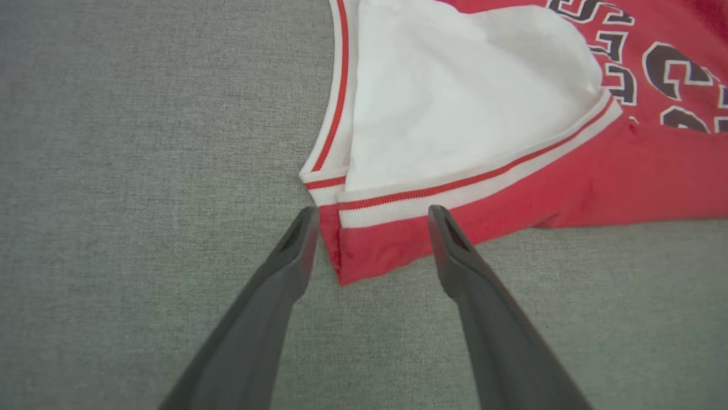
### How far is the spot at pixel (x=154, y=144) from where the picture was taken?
13.2 cm

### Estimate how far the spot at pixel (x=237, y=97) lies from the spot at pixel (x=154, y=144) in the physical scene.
4.6 cm

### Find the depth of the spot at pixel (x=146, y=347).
11.7 cm

